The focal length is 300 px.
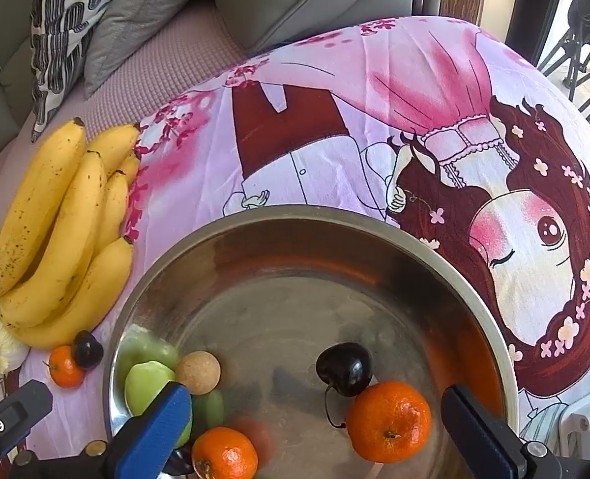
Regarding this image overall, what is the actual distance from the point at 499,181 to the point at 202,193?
20.2 cm

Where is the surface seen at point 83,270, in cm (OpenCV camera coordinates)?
(-15.8, 1.5, 18.5)

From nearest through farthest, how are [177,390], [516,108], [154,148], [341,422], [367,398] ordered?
[177,390] < [367,398] < [341,422] < [516,108] < [154,148]

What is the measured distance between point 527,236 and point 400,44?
20.4 cm

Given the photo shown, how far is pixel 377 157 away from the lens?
0.614 feet

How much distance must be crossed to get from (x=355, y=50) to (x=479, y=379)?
0.273 metres

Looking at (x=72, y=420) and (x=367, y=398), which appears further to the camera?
(x=72, y=420)

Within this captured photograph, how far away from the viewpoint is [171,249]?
16.2 centimetres

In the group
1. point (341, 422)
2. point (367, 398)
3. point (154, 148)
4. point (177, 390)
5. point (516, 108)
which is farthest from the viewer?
point (154, 148)

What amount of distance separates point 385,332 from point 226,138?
18.4 cm

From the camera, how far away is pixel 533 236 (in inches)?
5.44

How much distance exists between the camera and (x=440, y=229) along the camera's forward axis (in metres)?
0.156

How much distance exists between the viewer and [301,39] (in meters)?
0.284

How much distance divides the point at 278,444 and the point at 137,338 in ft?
0.350

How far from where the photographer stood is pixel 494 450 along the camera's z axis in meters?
0.053

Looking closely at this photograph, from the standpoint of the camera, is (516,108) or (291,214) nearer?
(291,214)

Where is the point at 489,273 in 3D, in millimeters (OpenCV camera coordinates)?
(106, 14, 139)

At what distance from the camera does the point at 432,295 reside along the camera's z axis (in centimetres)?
12.8

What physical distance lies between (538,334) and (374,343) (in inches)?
3.77

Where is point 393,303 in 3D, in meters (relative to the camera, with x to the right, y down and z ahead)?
(0.051, 0.032, 0.148)

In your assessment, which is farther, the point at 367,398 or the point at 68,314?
the point at 68,314

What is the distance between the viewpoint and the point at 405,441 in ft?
0.326

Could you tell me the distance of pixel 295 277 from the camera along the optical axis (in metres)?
0.169
